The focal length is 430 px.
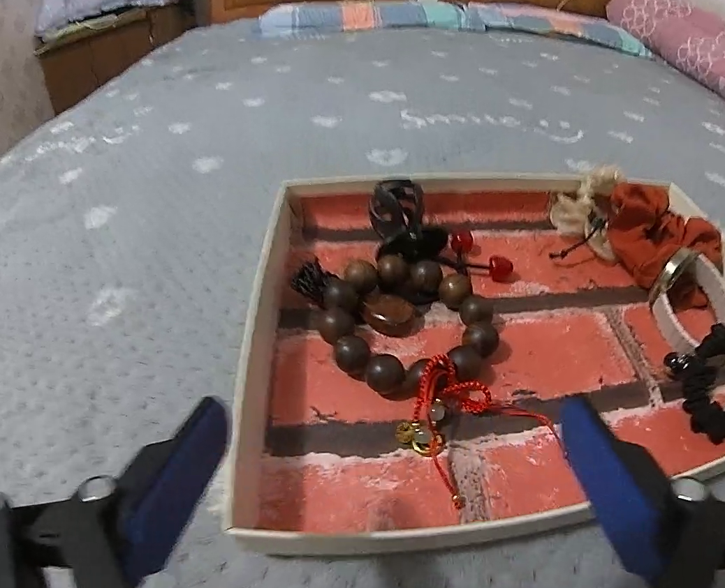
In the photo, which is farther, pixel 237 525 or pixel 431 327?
pixel 431 327

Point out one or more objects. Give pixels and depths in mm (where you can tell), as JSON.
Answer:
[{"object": "orange scrunchie", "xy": [644, 237], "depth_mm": 253}, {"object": "black scrunchie", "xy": [714, 418], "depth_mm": 161}, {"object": "white bangle", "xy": [676, 330]}, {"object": "shallow white tray", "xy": [392, 537], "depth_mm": 127}, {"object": "black hair clip", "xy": [396, 209], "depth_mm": 260}, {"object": "dark wooden bead bracelet", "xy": [385, 377]}]

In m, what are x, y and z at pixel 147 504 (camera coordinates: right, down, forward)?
(-0.042, 0.041, 0.070)

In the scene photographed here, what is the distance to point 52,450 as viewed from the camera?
0.178 meters

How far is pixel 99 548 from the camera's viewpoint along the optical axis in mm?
54

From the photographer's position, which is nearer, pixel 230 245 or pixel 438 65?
pixel 230 245

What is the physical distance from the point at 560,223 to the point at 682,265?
0.097m

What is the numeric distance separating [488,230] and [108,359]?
10.70 inches

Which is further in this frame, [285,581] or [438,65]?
[438,65]

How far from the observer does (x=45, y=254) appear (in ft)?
1.022

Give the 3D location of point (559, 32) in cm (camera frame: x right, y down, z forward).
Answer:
(60.7, -82.3, 107.0)

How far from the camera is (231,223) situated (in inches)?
13.04

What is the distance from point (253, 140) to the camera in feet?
1.515

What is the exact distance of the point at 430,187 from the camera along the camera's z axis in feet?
0.996

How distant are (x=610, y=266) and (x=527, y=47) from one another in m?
0.942

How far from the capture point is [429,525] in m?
0.158

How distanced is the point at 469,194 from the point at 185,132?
1.281ft

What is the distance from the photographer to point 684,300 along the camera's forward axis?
0.767ft
